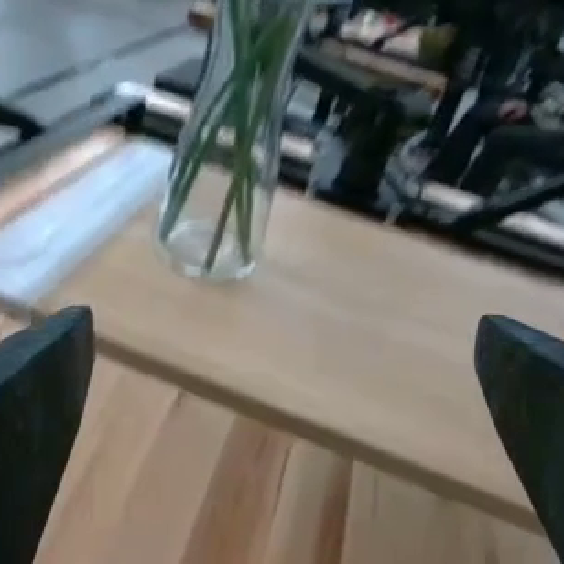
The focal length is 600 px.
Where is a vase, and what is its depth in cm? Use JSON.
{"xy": [222, 180], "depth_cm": 28.9}
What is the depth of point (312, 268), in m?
0.334
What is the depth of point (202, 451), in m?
0.392
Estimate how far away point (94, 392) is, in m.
0.410
